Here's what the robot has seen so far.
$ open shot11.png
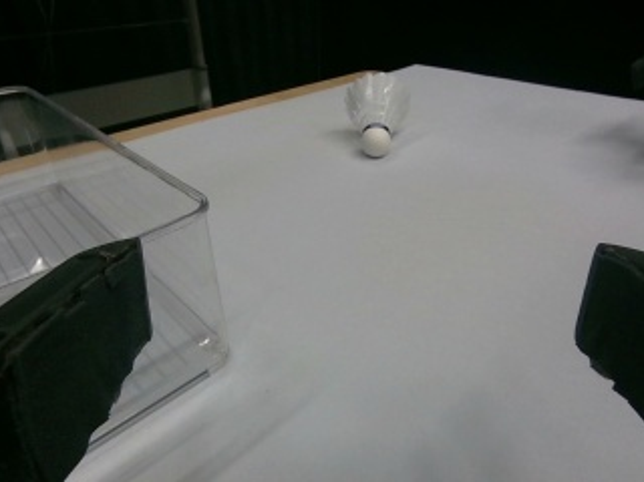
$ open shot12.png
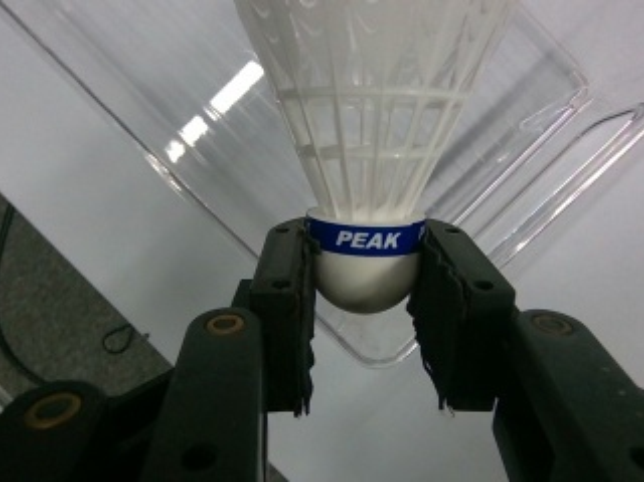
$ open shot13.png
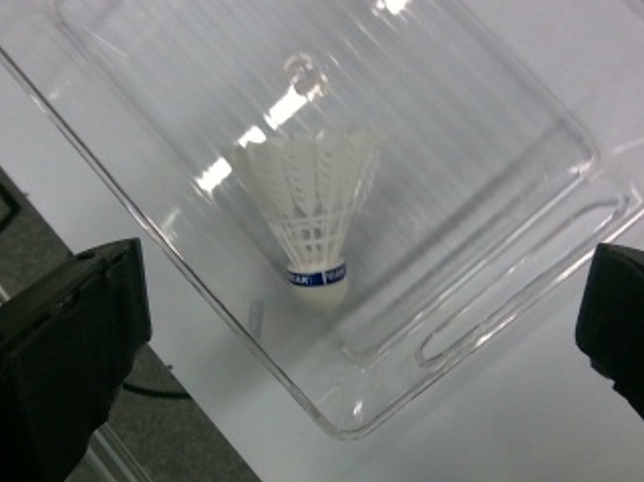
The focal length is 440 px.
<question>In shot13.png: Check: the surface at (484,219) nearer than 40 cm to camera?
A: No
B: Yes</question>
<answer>B: Yes</answer>
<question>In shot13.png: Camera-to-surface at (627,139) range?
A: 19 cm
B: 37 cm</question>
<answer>A: 19 cm</answer>
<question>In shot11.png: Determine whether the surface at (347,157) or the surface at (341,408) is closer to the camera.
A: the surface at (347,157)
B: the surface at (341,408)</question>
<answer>B: the surface at (341,408)</answer>
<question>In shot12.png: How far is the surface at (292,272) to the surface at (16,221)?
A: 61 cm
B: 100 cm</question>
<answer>B: 100 cm</answer>
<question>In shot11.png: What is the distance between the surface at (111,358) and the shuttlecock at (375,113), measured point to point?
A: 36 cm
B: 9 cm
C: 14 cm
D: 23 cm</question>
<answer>A: 36 cm</answer>
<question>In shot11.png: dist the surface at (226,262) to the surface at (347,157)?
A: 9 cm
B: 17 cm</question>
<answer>B: 17 cm</answer>
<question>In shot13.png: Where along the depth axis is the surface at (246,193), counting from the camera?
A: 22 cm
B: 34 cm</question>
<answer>A: 22 cm</answer>
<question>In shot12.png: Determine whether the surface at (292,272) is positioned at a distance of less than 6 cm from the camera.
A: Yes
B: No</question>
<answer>B: No</answer>
